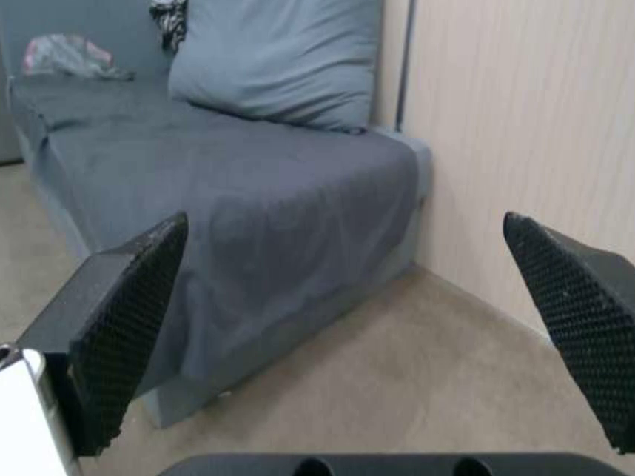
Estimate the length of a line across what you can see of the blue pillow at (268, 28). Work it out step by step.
Physical size ≈ 60.1 cm
Edge pixels: (187, 19), (379, 42)
Apparent size = sqrt((379 - 187)^2 + (42 - 19)^2) = 193 px
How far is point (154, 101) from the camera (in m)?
1.037
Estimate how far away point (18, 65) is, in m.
1.273
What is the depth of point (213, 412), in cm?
62.9
